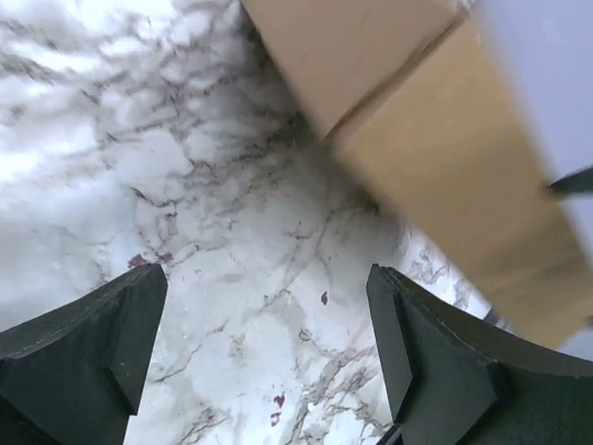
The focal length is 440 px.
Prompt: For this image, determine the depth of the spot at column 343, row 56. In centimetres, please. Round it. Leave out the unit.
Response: 17

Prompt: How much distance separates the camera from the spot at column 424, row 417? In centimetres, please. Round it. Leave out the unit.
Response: 10

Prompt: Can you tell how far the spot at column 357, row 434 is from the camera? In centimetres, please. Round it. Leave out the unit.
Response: 35

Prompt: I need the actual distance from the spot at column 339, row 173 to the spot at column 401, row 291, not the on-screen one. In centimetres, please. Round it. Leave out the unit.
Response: 24

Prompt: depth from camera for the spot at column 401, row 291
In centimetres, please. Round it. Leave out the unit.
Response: 12

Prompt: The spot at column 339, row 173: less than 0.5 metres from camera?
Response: Yes

